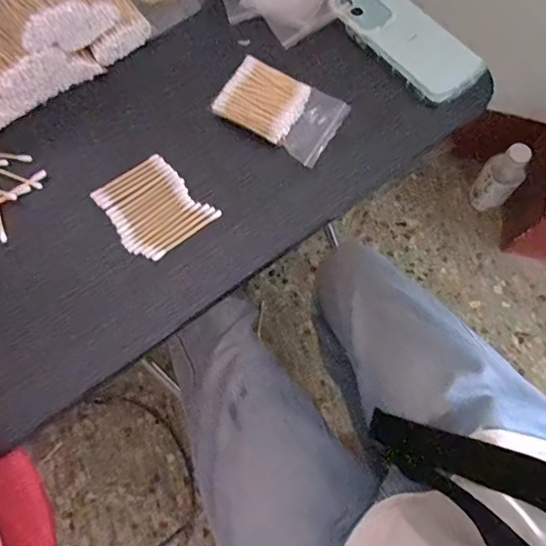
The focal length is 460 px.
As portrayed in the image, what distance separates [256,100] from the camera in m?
0.421

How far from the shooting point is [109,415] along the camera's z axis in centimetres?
85.5

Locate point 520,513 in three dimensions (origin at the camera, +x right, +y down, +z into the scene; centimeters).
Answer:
(17.1, 16.6, 31.8)

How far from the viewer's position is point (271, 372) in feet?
1.884

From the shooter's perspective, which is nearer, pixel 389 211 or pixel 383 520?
pixel 383 520

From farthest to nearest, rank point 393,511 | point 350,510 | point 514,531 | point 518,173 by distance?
point 518,173
point 350,510
point 393,511
point 514,531

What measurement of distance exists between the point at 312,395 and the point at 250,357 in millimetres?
285

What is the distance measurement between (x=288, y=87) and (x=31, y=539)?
449 millimetres

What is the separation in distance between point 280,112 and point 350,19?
13.7cm

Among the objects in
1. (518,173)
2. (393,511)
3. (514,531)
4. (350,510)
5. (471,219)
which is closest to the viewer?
(514,531)

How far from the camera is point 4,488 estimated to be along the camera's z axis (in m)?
0.409

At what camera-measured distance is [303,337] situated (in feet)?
2.847

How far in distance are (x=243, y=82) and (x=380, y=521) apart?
15.46 inches

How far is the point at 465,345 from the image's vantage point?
0.484 m

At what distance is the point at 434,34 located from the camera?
443mm

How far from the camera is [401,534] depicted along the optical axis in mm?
346

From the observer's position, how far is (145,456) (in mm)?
829

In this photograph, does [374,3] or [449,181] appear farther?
[449,181]

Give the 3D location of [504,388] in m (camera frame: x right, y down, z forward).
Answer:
(0.229, 0.113, 0.448)

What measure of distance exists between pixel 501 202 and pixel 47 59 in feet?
2.526

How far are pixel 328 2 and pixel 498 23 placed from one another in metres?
0.319

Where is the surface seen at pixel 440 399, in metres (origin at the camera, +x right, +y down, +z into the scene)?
(0.163, 0.122, 0.444)

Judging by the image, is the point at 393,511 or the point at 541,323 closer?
the point at 393,511
